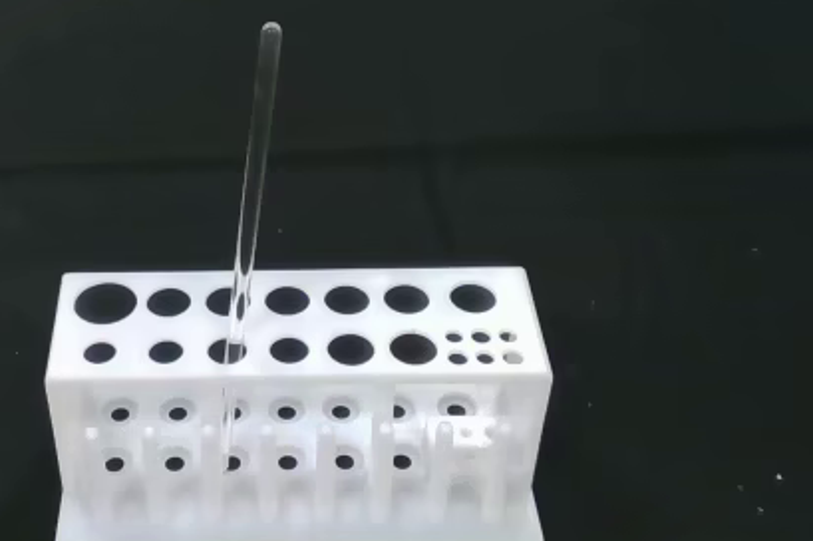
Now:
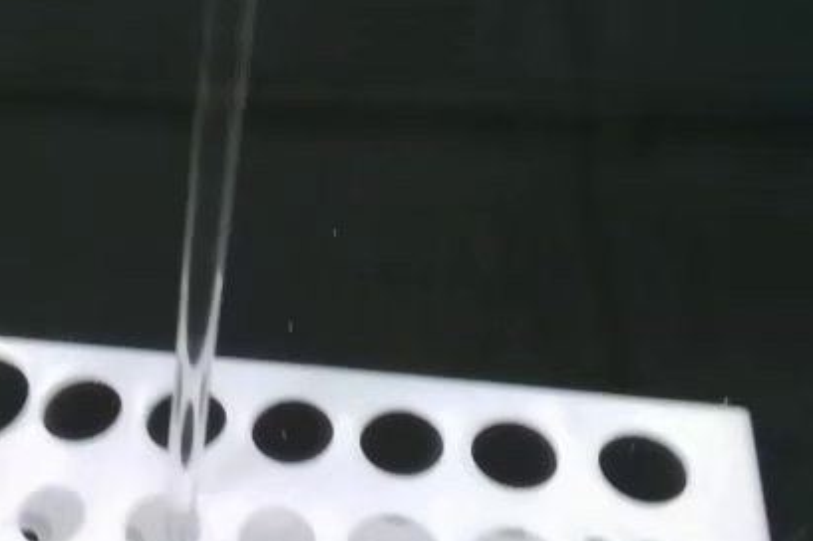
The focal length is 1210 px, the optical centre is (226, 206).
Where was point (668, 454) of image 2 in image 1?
[485, 290]
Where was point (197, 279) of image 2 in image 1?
[251, 191]
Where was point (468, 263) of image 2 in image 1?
[366, 239]
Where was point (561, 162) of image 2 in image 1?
[416, 176]
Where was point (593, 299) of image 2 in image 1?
[444, 252]
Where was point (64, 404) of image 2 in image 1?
[155, 304]
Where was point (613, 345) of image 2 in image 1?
hidden
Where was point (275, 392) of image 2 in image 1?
[275, 284]
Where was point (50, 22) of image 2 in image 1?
[65, 117]
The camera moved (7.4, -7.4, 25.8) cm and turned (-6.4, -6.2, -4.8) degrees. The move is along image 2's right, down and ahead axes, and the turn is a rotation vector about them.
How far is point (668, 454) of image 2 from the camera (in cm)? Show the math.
In image 1: (485, 290)
Lens distortion: small
Without the rotation = (485, 290) rotated by (6.4, 6.2, 4.8) degrees = (622, 183)
Shift in y = 183 − 454 = -271 px
Pixels from centre = 183 − 206 = -23 px
Depth = (focal length × move down − pixels from centre × move ahead) / shift = (1210 × (-7.4) − (-23) × 25.8) / (-271) = (-8954 − (-593.4)) / (-271) = -8360.6 / (-271) = 30.9 cm
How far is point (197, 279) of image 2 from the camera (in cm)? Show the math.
In image 1: (251, 191)
Lens distortion: small
Without the rotation = (251, 191) rotated by (6.4, 6.2, 4.8) degrees = (390, 62)
Shift in y = 62 − 279 = -217 px
Pixels from centre = 62 − 206 = -144 px
Depth = (focal length × move down − pixels from centre × move ahead) / shift = (1210 × (-7.4) − (-144) × 25.8) / (-217) = (-8954 − (-3715.2)) / (-217) = -5238.8 / (-217) = 24.1 cm
